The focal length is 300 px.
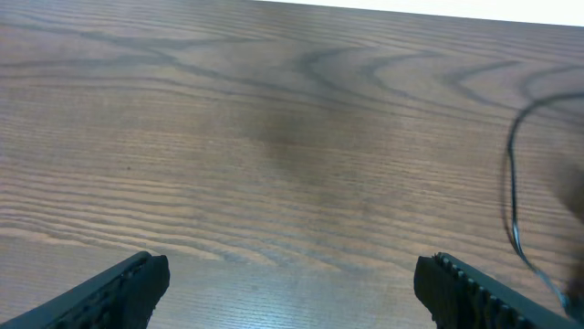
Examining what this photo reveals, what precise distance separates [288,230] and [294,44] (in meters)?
0.25

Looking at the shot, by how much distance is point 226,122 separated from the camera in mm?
372

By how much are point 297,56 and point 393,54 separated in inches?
5.12

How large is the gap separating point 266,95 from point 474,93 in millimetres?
268

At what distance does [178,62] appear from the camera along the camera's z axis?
1.294 ft

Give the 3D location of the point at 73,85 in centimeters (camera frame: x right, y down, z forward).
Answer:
(-29.1, -10.5, 38.7)

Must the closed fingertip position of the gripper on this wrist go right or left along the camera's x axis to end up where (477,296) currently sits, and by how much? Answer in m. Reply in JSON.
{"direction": "right", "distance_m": 0.048}

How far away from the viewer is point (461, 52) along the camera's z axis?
397mm

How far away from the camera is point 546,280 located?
322 mm

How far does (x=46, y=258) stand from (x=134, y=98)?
0.21 meters

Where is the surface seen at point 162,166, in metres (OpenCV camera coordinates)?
(-0.159, 0.002, 0.357)

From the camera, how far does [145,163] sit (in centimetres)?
35.8

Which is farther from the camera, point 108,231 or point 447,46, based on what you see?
point 447,46

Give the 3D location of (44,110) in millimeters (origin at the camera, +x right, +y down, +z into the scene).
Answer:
(-322, -71, 377)

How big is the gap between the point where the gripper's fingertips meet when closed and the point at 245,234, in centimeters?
25.1

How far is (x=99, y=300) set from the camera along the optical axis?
2.82 inches

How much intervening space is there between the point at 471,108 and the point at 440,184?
11.2 centimetres

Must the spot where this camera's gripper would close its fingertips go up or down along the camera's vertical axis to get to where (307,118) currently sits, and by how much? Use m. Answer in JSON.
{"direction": "up", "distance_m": 0.092}

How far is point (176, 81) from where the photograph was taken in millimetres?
387

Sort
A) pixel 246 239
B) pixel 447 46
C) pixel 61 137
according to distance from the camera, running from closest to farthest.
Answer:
pixel 246 239
pixel 61 137
pixel 447 46

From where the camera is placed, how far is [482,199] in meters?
0.35

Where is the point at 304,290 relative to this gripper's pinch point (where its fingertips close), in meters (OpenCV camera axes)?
(0.012, 0.102, 0.225)

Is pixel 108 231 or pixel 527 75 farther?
pixel 527 75

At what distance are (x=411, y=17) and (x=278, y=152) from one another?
0.883 feet

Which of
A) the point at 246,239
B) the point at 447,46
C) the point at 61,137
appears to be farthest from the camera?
the point at 447,46

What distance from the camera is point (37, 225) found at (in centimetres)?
33.9

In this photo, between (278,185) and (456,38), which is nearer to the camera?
(278,185)
